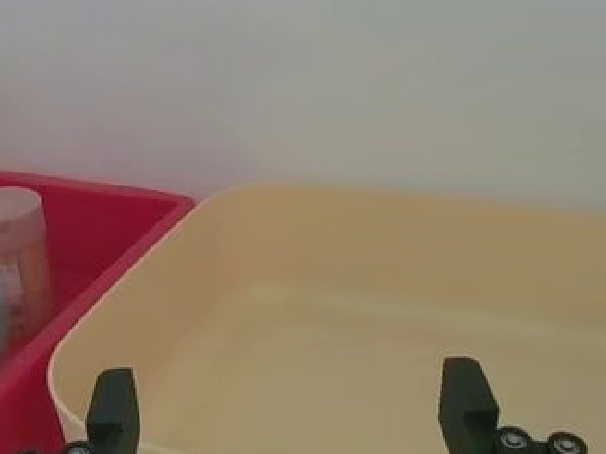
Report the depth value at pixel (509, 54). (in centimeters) 41.1 cm
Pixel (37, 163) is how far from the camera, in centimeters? 51.3 cm
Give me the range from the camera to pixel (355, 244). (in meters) 0.464 m
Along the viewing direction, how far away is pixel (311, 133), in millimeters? 461 mm
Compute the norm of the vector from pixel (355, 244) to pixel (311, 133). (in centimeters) 7.6 cm
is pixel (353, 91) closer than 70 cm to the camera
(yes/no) yes
